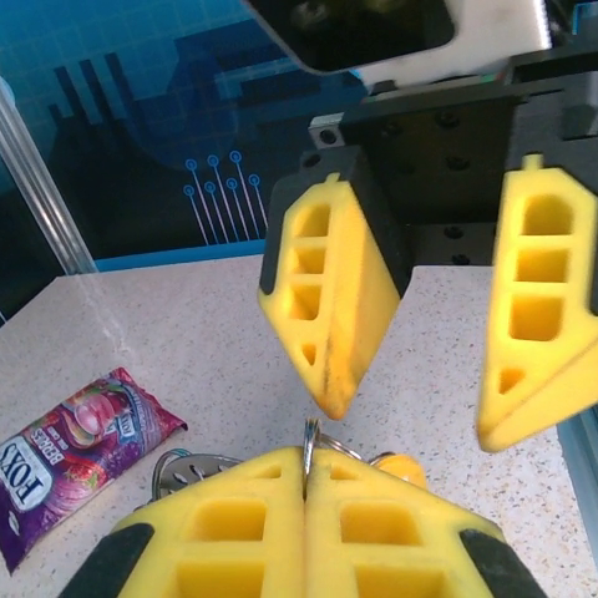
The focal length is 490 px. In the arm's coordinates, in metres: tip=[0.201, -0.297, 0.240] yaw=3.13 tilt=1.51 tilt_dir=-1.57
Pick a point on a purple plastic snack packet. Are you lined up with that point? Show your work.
Purple plastic snack packet: at (45, 472)
Going straight down, the gripper lands: below the image
Offset right in the image ≈ -0.265 m
Offset up in the image ≈ 0.203 m
Image right, in the arm's axes = (cos(yaw), sin(yaw)) = (cos(3.13), sin(3.13)) = (-1.000, 0.012)
Image up, in the arm's axes = (-sin(yaw), cos(yaw)) = (-0.012, -1.000)
Move = offset right × image right + offset up × image up = -0.265 × (-1.000, 0.012) + 0.203 × (-0.012, -1.000) = (0.263, -0.206) m
Target = tip + move = (0.201, -0.297) + (0.263, -0.206) = (0.464, -0.503) m
Distance to move = √(0.263² + (-0.206)²) = 0.334 m
Lined up (within 0.02 m)? 0.334 ≥ 0.02, so no
